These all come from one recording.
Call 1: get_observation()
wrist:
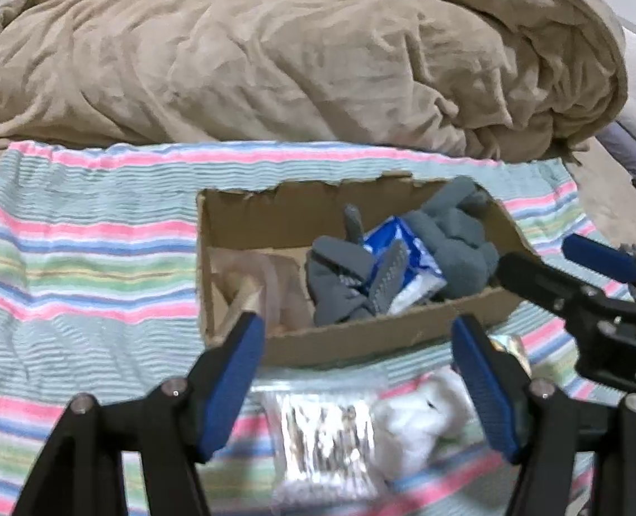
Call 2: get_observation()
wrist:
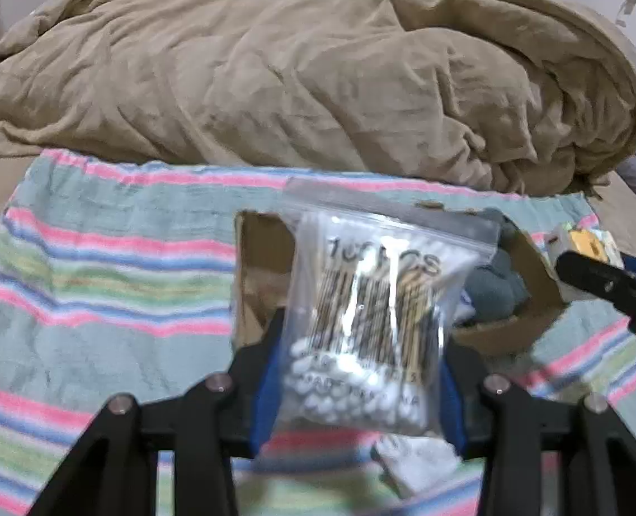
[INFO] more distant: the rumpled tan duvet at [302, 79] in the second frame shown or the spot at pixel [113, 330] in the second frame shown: The rumpled tan duvet at [302, 79] in the second frame shown.
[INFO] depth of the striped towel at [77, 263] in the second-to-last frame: 25.1 cm.
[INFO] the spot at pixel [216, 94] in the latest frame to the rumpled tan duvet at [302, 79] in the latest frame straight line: 10.5 cm.
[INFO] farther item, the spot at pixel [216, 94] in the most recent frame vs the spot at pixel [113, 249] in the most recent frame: The spot at pixel [216, 94] in the most recent frame.
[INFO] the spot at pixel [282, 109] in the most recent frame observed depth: 37.0 cm.
